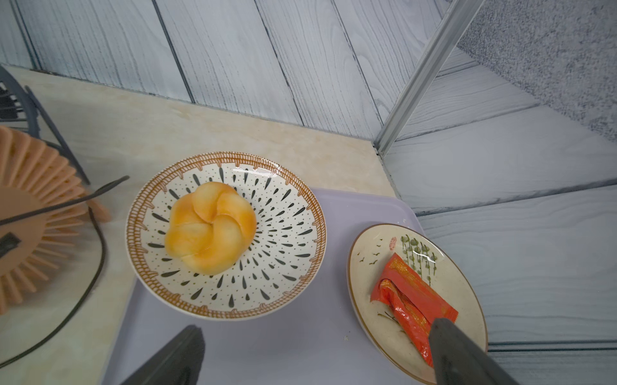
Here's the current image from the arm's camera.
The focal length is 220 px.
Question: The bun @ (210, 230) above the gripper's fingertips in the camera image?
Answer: yes

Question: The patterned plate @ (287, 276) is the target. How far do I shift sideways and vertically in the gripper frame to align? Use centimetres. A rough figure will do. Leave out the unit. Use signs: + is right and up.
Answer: (-2, -8)

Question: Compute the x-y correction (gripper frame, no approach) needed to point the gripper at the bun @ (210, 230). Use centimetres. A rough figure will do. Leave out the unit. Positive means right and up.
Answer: (-10, -3)

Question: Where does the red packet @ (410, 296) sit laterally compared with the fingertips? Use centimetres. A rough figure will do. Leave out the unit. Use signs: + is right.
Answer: 12

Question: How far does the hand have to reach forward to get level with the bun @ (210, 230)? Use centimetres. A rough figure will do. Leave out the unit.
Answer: 12

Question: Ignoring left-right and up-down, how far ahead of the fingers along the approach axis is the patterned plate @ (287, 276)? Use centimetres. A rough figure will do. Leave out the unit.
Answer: 11

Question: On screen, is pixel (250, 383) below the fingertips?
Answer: yes

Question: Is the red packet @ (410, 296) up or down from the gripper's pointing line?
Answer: down

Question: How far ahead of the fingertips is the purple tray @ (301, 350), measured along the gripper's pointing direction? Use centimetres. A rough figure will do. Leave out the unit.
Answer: 7

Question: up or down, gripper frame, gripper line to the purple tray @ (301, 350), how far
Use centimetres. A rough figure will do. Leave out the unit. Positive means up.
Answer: -12

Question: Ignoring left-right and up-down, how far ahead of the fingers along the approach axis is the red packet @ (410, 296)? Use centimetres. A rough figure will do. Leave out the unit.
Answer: 11

